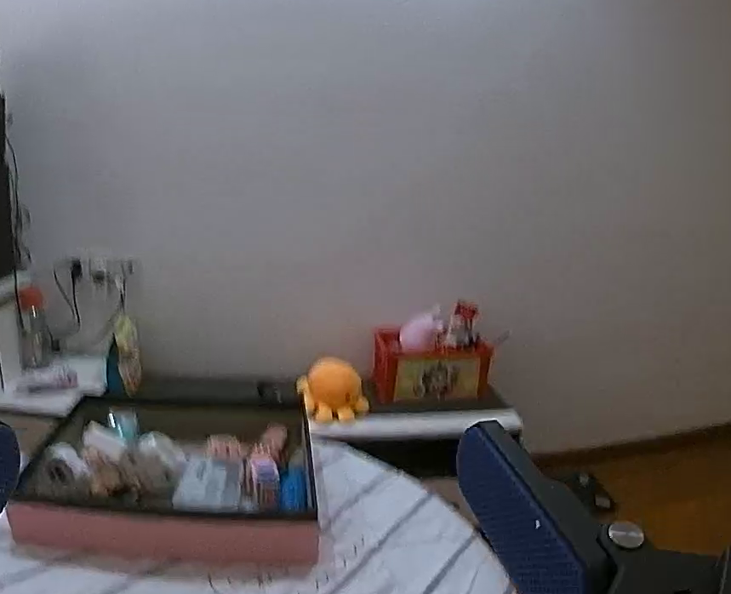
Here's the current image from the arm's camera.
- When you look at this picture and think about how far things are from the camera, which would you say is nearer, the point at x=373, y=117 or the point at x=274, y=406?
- the point at x=274, y=406
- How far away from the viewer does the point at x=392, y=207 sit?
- roughly 1.57 meters
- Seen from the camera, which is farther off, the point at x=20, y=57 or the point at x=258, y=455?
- the point at x=20, y=57
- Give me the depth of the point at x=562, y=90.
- roughly 1.59 meters
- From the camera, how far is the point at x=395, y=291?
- roughly 1.63 meters
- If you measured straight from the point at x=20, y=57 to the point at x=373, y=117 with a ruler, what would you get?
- roughly 1.14 meters
